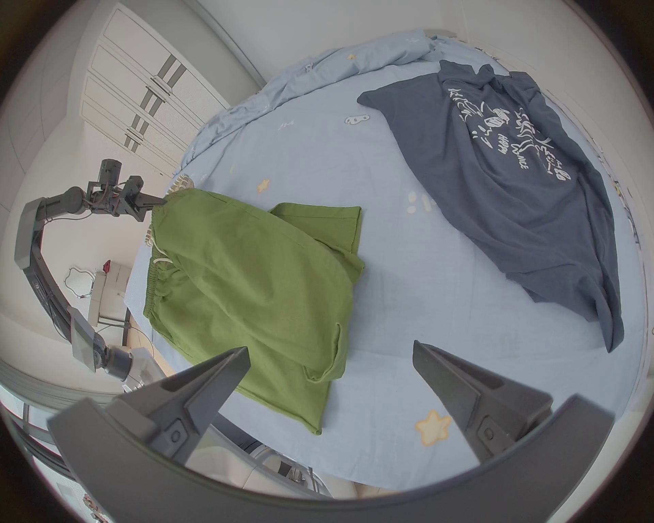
I'd like the distance from the camera to the point at [255, 246]. Answer in cm.
The z-distance from the camera to the point at [255, 246] is 22.5 cm.

If you stretched a string from the point at [255, 246] straight to the point at [276, 370], how long would it be (cm)?
The distance separating the point at [255, 246] and the point at [276, 370] is roughly 15.9 cm.

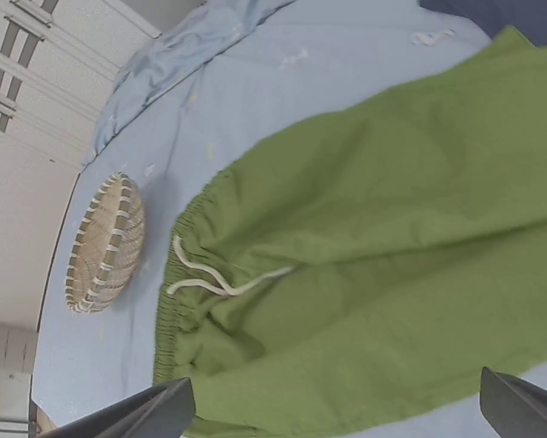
I'd like the distance from the camera to the point at [528, 97]. Answer in cm.
The z-distance from the camera to the point at [528, 97] is 17.1 cm.

If you stretched a string from the point at [428, 149] straight to the point at [102, 196], how long would it be (cm)?
The distance separating the point at [428, 149] and the point at [102, 196] is roughly 64.9 cm.

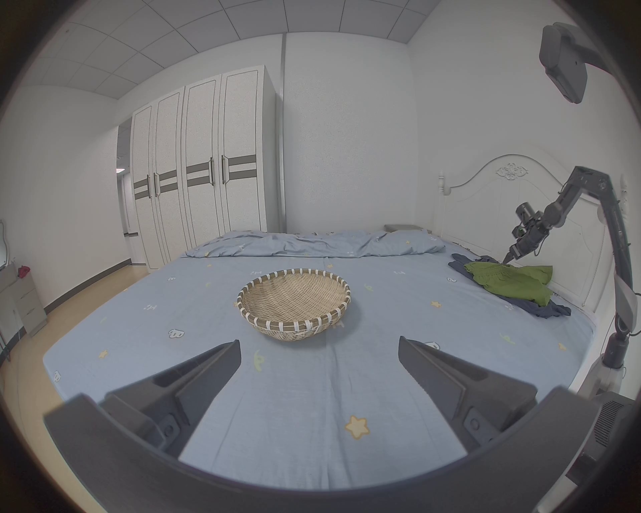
I'd like the distance from the camera to the point at [264, 193]. Answer in cm.
The z-distance from the camera to the point at [264, 193] is 134.1 cm.

If you stretched a string from the point at [362, 207] straight to the point at [365, 218], how long would it be (cm)?
The distance separating the point at [362, 207] and the point at [365, 218] is roughly 12.3 cm.

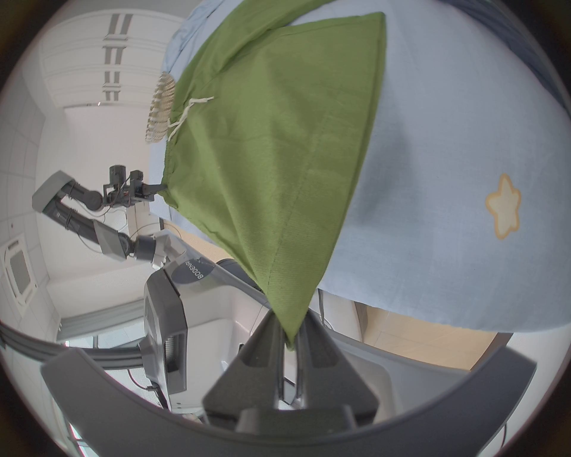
I'd like the distance from the camera to the point at [354, 351]. Answer in cm.
The z-distance from the camera to the point at [354, 351] is 10.7 cm.

If you stretched a string from the point at [354, 351] straight to the point at [385, 321], how long would it be (cm)?
The distance separating the point at [354, 351] and the point at [385, 321] is roughly 60.9 cm.

